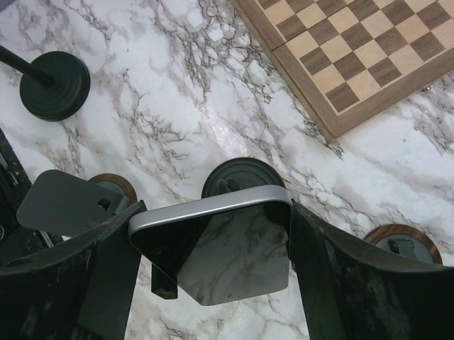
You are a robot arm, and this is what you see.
Compared to the phone, which way vertically is the clamp stand at x=54, y=88 in the image, down or up?
up
If the clamp stand at x=54, y=88 were pushed to the phone, would it move closer to the viewer or farther from the viewer?
closer
If the gripper heads right from where it is now, is it moving toward the clamp stand at x=54, y=88?
no
From the camera's view, does the phone sit to the right or to the left of the clamp stand at x=54, y=88?
right
